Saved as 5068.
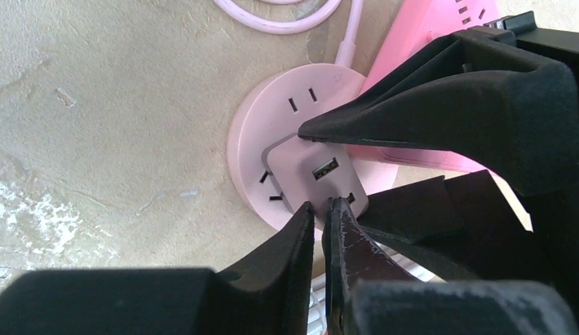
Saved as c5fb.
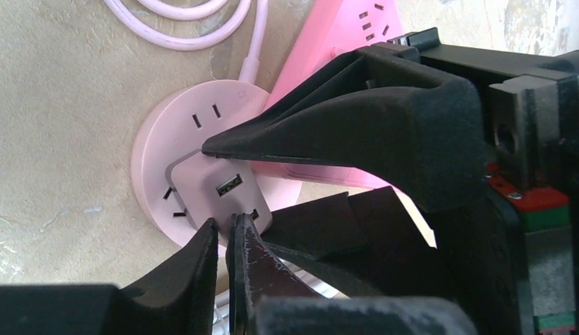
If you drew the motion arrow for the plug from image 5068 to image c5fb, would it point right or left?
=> Left.
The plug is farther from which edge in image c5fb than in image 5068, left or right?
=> Right.
